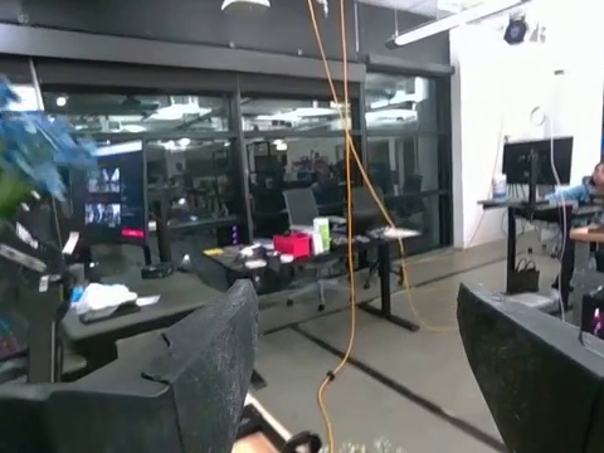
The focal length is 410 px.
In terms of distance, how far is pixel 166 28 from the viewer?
11.329 ft

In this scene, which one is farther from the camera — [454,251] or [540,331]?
[454,251]

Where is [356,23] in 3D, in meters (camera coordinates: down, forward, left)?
(-2.297, 4.553, -0.623)

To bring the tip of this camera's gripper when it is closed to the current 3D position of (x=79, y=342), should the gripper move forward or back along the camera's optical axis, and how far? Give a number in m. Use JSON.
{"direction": "forward", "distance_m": 1.001}

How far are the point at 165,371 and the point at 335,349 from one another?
3.216 m

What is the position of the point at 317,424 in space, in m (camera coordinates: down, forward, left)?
(1.100, 2.250, -0.090)

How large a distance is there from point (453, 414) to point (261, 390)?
1.186m

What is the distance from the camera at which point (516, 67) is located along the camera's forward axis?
5.221 metres

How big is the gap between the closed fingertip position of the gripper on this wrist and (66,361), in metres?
1.248

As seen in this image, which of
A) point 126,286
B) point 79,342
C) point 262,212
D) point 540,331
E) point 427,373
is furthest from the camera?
point 262,212

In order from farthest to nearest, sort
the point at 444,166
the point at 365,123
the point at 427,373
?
the point at 444,166, the point at 365,123, the point at 427,373

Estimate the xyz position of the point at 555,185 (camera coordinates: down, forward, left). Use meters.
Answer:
(-0.324, 3.085, -2.006)

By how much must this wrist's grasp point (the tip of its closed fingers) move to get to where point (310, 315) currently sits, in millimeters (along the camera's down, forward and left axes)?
(808, 3699, -66)

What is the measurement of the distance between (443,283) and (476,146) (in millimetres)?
2233

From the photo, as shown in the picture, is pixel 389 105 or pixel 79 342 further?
pixel 389 105

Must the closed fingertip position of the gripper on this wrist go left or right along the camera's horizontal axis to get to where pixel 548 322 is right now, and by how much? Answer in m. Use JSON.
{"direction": "right", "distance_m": 0.031}

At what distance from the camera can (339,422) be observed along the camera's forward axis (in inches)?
88.92

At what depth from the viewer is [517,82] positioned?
17.193 feet

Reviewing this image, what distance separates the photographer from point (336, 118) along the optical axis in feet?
15.096

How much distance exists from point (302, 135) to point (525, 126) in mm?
3118

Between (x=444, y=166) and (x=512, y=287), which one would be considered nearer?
(x=512, y=287)

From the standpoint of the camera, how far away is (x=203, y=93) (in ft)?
12.461

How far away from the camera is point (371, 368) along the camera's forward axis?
2.811 meters

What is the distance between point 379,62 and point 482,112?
174.4 centimetres

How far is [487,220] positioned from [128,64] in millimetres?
5018

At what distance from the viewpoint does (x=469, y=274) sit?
465.2 cm

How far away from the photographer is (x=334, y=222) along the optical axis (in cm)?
326.7
